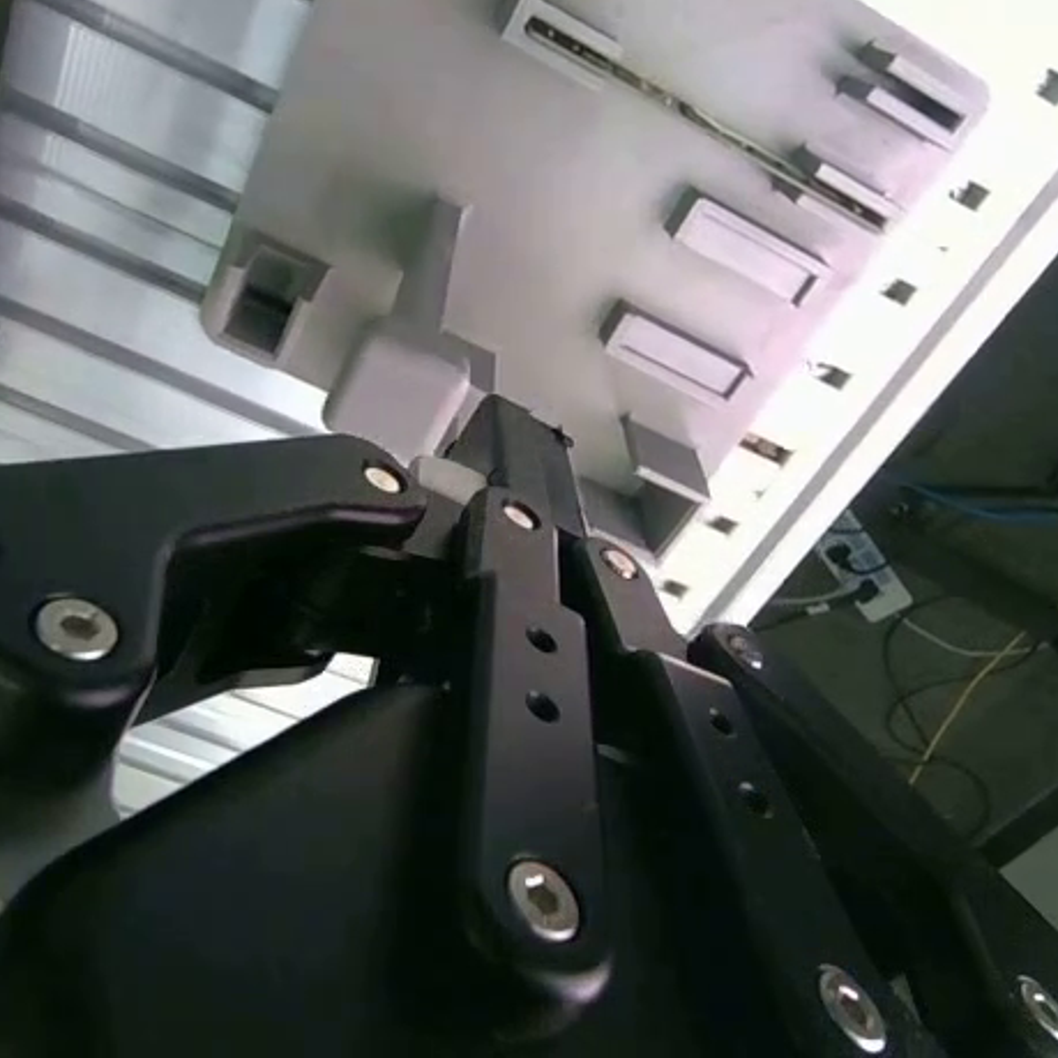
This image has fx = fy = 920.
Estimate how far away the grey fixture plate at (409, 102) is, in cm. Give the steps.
Real span ≈ 21.6 cm
Opposite edges: (288, 78), (856, 275)
Span in pixels = √((856 - 288)² + (275 - 78)²) = 601 px
Distance from the camera = focal length × real span / span in pixels = 920 × 21.6 / 601 = 33.1 cm
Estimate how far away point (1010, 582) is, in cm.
136.9
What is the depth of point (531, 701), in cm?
8.8
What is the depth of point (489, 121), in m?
0.314
